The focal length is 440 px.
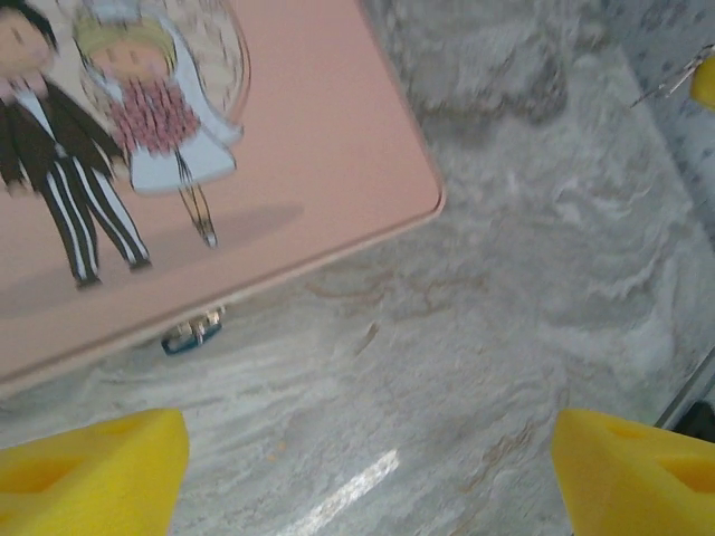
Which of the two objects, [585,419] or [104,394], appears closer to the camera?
[585,419]

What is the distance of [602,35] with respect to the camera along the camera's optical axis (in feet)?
1.62

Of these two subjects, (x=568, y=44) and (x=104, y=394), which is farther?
(x=568, y=44)

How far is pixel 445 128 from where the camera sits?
13.25 inches

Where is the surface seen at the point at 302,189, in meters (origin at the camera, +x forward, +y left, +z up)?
(0.169, 0.023, 0.031)

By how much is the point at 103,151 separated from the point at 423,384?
21.5cm

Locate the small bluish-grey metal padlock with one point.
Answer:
(192, 333)

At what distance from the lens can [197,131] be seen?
154 millimetres

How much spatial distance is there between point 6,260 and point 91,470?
8.7 centimetres

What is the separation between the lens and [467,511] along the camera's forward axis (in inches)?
10.71

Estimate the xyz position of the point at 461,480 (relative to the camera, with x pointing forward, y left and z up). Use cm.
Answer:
(27.5, -6.3, -13.4)

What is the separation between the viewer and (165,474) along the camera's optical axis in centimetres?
8.5

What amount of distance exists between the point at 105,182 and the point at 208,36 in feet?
0.23

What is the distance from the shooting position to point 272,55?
0.18m

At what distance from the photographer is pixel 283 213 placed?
16.3 centimetres

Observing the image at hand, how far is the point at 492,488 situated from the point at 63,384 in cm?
25.3

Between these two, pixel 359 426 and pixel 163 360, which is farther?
pixel 359 426

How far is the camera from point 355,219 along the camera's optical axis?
178mm
